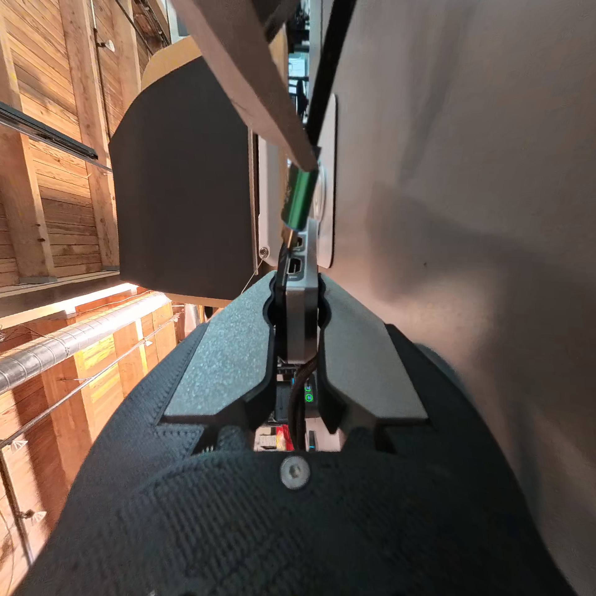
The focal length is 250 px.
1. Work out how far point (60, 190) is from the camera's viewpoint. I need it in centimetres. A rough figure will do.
The camera is 308 cm from point (60, 190).
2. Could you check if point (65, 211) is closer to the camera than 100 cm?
No
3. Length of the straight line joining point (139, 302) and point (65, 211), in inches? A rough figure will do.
They're about 55 in apart.
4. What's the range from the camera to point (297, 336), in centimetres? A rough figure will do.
I'd estimate 10 cm.
